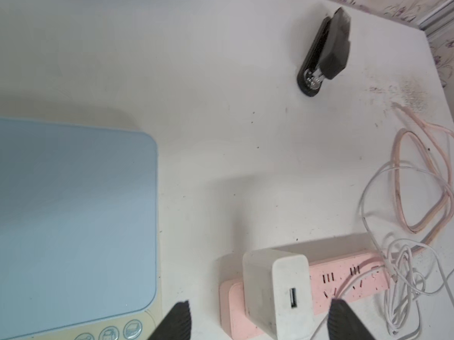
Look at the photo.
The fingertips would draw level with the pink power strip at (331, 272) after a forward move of 139 millimetres.
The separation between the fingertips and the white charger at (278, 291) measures 91 millimetres.
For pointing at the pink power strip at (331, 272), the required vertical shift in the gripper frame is down.
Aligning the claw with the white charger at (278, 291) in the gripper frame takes 11 millimetres to the right and 65 millimetres down.
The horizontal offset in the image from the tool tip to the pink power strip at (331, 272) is 75 millimetres to the right.
